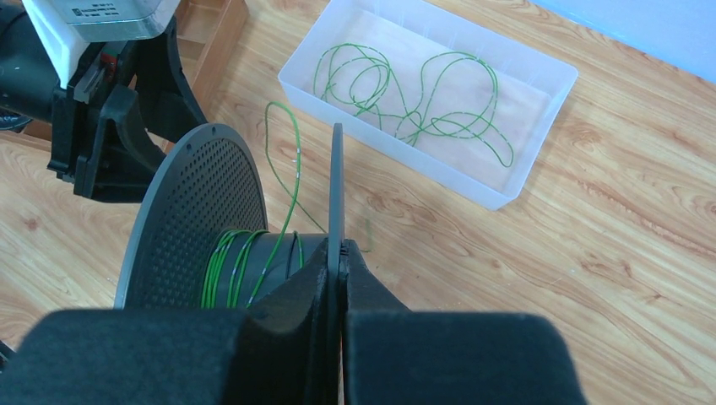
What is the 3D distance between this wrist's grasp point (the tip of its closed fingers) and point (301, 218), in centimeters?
28.3

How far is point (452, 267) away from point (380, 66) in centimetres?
26.5

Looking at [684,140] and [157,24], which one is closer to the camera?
[157,24]

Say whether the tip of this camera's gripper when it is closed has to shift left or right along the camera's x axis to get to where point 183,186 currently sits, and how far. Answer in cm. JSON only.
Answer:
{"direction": "left", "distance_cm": 6.2}

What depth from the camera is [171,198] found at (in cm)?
13.5

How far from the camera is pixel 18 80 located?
19.4cm

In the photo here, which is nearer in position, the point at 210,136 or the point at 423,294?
the point at 210,136

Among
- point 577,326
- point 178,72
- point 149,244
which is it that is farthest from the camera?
point 577,326

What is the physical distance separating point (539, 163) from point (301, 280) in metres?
0.409

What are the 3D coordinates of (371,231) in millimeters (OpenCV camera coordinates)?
(19, 36, 418)

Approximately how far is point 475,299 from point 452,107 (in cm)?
22.9

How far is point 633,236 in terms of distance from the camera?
1.315 feet

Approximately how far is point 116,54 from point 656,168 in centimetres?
53.2

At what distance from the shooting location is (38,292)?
420 millimetres

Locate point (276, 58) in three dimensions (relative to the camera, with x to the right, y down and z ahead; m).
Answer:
(-0.104, -0.188, 0.481)

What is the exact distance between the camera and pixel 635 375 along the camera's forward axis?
36.7 centimetres

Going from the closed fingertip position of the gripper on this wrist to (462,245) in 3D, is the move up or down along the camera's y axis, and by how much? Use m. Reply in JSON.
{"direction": "down", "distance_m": 0.032}

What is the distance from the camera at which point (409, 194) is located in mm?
426

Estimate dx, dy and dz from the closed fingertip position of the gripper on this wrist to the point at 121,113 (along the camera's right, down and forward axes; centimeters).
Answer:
(-11.7, -6.5, 4.1)

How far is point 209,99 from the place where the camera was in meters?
0.462

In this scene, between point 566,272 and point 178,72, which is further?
point 566,272

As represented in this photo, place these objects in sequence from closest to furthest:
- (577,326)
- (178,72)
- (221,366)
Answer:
1. (221,366)
2. (178,72)
3. (577,326)

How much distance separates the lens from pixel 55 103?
0.190 m

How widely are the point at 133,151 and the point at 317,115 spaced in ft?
0.835

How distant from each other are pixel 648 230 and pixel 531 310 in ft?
0.531

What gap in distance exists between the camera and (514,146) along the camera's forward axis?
431 millimetres

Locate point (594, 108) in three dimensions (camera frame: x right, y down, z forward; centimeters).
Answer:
(29.4, -11.2, 44.0)
